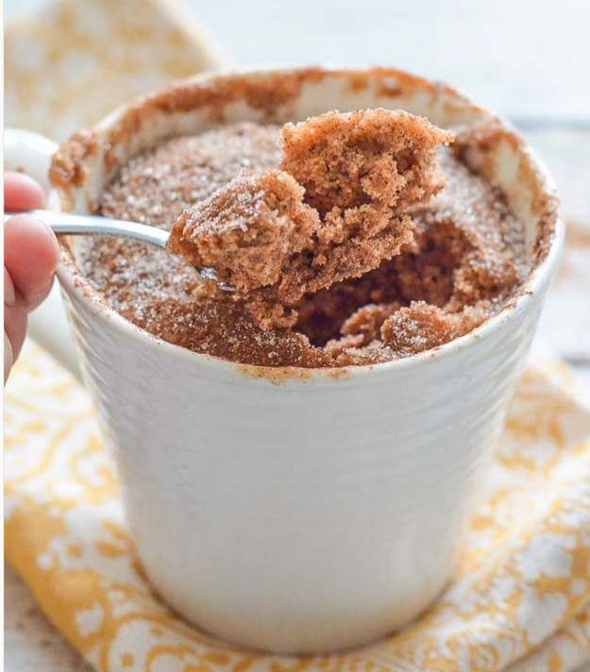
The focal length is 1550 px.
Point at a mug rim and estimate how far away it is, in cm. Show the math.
Location: (347, 371)
Edges: (64, 288), (563, 239)
Apparent size = √((563 − 64)² + (288 − 239)²) = 501 px
Physical size ≈ 8.8 cm
Distance = focal length × physical size ÷ apparent size = 1550 × 8.8 ÷ 501 = 27.2 cm
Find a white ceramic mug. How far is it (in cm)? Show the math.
Location: (300, 441)
Edges: (286, 648), (319, 73)
Apparent size = √((319 − 286)² + (648 − 73)²) = 576 px
Physical size ≈ 10.9 cm
Distance = focal length × physical size ÷ apparent size = 1550 × 10.9 ÷ 576 = 29.3 cm
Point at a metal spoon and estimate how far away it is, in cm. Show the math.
Location: (109, 232)
Edges: (4, 213), (232, 287)
Apparent size = √((232 − 4)² + (287 − 213)²) = 240 px
Physical size ≈ 4.5 cm
Distance = focal length × physical size ÷ apparent size = 1550 × 4.5 ÷ 240 = 29.1 cm
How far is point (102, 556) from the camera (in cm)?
34.0
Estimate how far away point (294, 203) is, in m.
0.261
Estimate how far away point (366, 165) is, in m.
0.271
